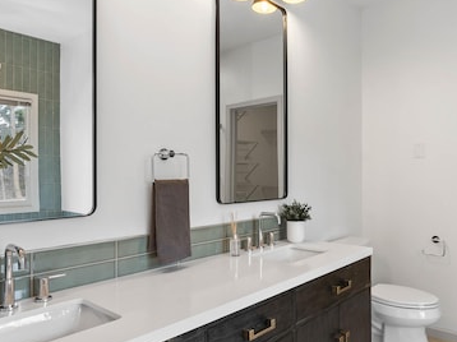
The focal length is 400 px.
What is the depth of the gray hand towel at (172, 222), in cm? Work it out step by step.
Opposite edges: (170, 179), (173, 263)
Actual span ≈ 37.3 cm
Apparent span = √((173 − 170)² + (263 − 179)²) = 84 px
Depth = focal length × actual span ÷ apparent span = 400 × 37.3 ÷ 84 = 177.6 cm
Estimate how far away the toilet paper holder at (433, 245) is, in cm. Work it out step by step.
Opposite edges: (422, 249), (446, 249)
Actual span ≈ 18.3 cm
Apparent span = 446 − 422 = 24 px
Depth = focal length × actual span ÷ apparent span = 400 × 18.3 ÷ 24 = 305.0 cm
